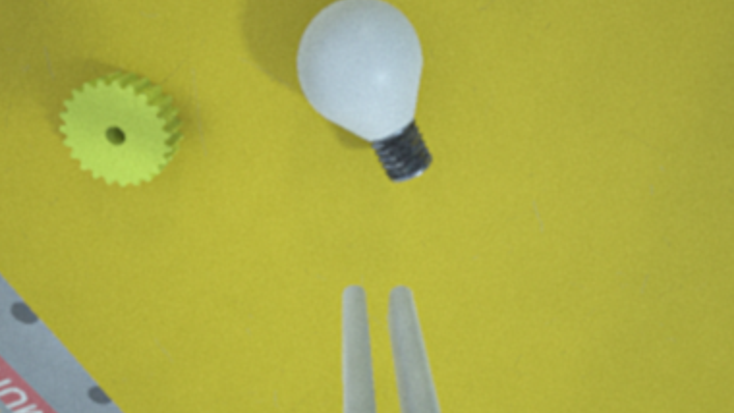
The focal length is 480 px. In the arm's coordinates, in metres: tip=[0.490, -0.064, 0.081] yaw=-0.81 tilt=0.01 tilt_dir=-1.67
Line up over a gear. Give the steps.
Gear: pixel (132, 116)
Going straight down, the gripper lands at: (360, 178)
Error right in the picture ≈ -0.078 m
Error up in the picture ≈ 0.028 m
Picture right, in the arm's axes = (cos(yaw), sin(yaw)) = (cos(-0.81), sin(-0.81)) = (0.689, -0.724)
Picture up, in the arm's axes = (-sin(yaw), cos(yaw)) = (0.724, 0.689)
Move = error right * picture right + error up * picture up = -0.078 * (0.689, -0.724) + 0.028 * (0.724, 0.689) = (-0.033, 0.076) m
Target = tip + move = (0.490, -0.064) + (-0.033, 0.076) = (0.457, 0.012) m
Length of the move = sqrt((-0.033)^2 + 0.076^2) = 0.083 m
Lined up to begin with (within 0.02 m)? 0.083 >= 0.02, so no
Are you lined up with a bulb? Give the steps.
Bulb: pixel (367, 80)
Going straight down, the gripper lands at: (360, 178)
Error right in the picture ≈ -0.002 m
Error up in the picture ≈ 0.044 m
Picture right, in the arm's axes = (cos(yaw), sin(yaw)) = (cos(-0.81), sin(-0.81)) = (0.689, -0.724)
Picture up, in the arm's axes = (-sin(yaw), cos(yaw)) = (0.724, 0.689)
Move = error right * picture right + error up * picture up = -0.002 * (0.689, -0.724) + 0.044 * (0.724, 0.689) = (0.030, 0.032) m
Target = tip + move = (0.490, -0.064) + (0.030, 0.032) = (0.520, -0.032) m
Length of the move = sqrt(0.030^2 + 0.032^2) = 0.044 m
Lined up (within 0.02 m)? 0.044 >= 0.02, so no
